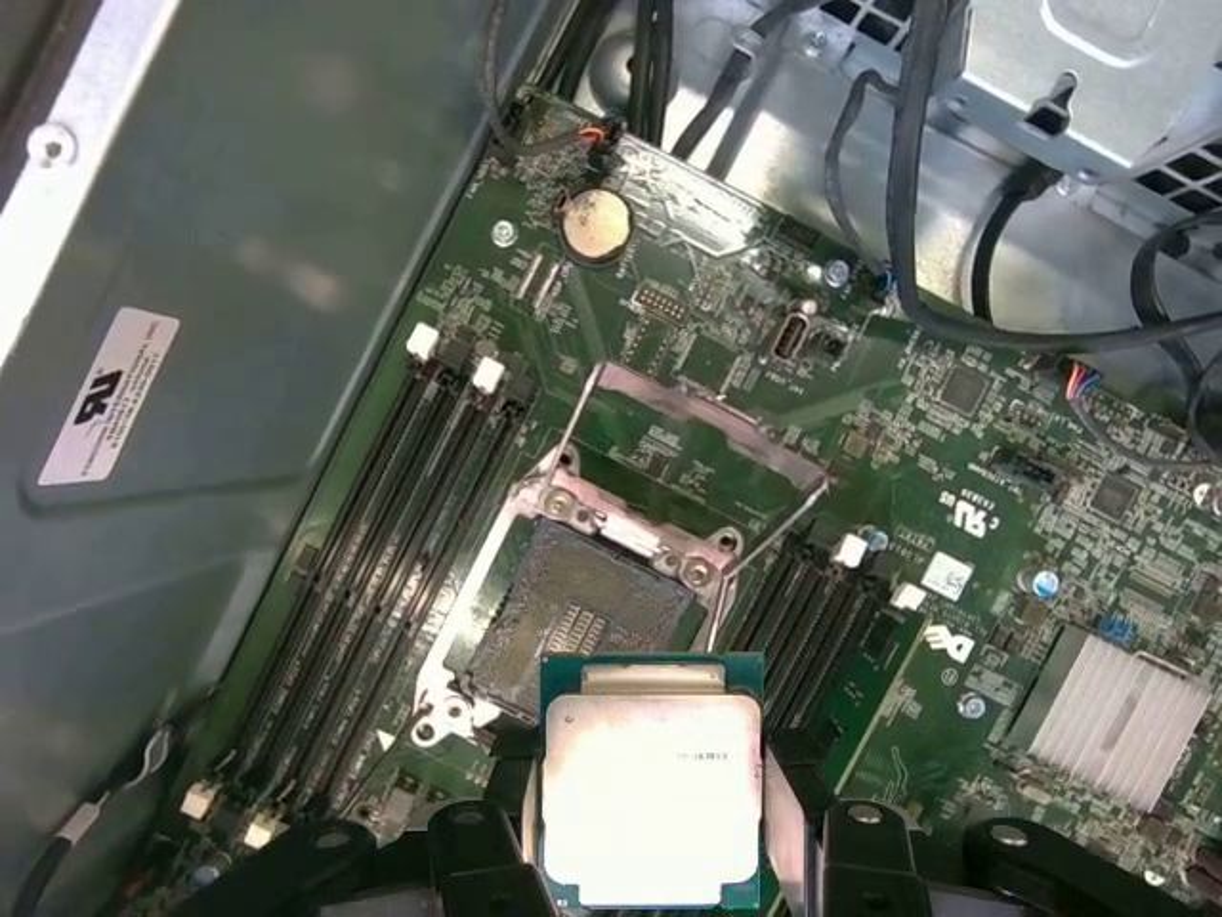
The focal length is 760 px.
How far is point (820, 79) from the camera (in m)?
0.243
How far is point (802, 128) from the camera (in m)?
0.244
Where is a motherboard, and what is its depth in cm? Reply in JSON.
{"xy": [652, 425], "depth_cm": 23.2}
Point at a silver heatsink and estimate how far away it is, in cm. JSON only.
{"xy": [1110, 717], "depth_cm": 22.9}
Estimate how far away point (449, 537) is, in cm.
23.0
